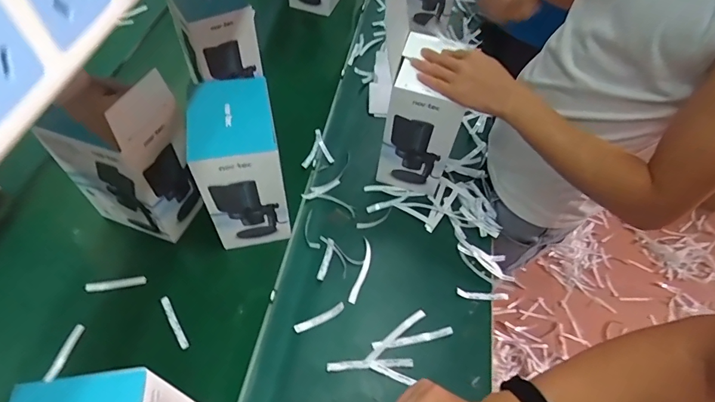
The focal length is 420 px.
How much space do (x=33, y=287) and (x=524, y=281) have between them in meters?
1.44

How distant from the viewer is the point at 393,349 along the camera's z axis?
24.87 inches

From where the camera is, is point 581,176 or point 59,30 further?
point 581,176

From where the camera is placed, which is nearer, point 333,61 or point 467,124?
point 467,124

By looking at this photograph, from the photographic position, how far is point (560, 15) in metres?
0.79

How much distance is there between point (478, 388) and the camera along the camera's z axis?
61.2 cm

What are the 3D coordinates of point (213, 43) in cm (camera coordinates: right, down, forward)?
(-25.7, -28.1, 74.9)

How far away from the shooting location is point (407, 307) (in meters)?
0.67

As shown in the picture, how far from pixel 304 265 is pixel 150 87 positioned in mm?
347

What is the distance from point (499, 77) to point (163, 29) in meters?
0.92

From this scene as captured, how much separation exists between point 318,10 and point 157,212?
2.414ft

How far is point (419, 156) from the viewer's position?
0.73 meters

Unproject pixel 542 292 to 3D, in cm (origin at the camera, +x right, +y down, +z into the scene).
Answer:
(67.5, 33.5, 153.5)

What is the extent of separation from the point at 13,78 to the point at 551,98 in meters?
0.64

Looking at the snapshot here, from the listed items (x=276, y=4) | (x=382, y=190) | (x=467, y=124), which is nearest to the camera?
(x=382, y=190)

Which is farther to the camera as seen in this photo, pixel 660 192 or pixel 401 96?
pixel 401 96

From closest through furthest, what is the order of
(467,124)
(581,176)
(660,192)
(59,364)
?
(660,192), (581,176), (59,364), (467,124)

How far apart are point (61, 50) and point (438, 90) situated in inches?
20.96

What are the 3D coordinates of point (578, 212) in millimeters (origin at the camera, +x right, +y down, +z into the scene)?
(373, 19, 709)

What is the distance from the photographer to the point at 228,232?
2.249 ft

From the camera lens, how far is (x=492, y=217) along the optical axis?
77.3cm

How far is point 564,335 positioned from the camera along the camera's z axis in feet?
4.72

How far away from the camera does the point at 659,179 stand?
1.601ft
